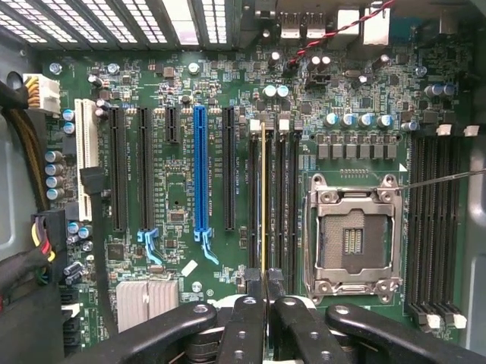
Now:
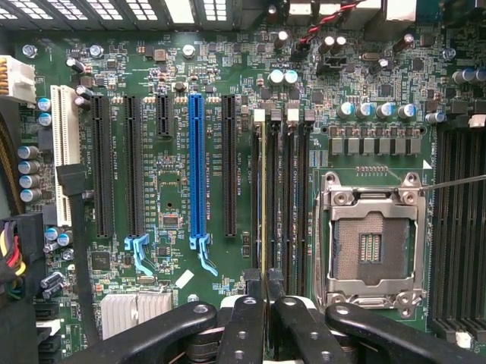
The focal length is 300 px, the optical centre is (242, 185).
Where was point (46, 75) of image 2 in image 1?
[69, 89]
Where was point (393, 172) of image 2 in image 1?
[373, 174]
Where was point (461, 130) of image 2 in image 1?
[431, 138]
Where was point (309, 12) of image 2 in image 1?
[298, 36]
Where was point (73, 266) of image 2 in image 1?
[91, 256]
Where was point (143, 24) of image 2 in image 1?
[154, 46]
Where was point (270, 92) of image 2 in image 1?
[265, 104]
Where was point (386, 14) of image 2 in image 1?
[363, 40]
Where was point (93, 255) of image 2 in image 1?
[109, 246]
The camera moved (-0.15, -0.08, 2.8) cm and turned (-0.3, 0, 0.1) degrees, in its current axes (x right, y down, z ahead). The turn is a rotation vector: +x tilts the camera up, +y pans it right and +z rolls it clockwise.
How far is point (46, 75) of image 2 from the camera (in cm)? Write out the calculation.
Match in image 1: (69, 89)
Lens distortion: small
Without the rotation = (69, 89) rotated by (0.3, 0, -0.1) degrees = (69, 88)
Parallax in x = 69 - 46 = 23 px
Pixels from centre = 69 - 242 = -173 px
Depth = (focal length · move right - pixels from centre · move ahead) / parallax = (300 · (-0.15) - (-173) · 2.8) / 23 = (-45 - (-484.4)) / 23 = 439.4 / 23 = 19.1 cm
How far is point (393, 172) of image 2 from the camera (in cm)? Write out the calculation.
Match in image 1: (373, 174)
Lens distortion: small
Without the rotation = (373, 174) rotated by (0.3, 0, -0.1) degrees = (373, 172)
Parallax in x = 373 - 393 = -20 px
Pixels from centre = 373 - 242 = 131 px
Depth = (focal length · move right - pixels from centre · move ahead) / parallax = (300 · (-0.15) - 131 · 2.8) / (-20) = (-45 - 366.8) / (-20) = -411.8 / (-20) = 20.6 cm
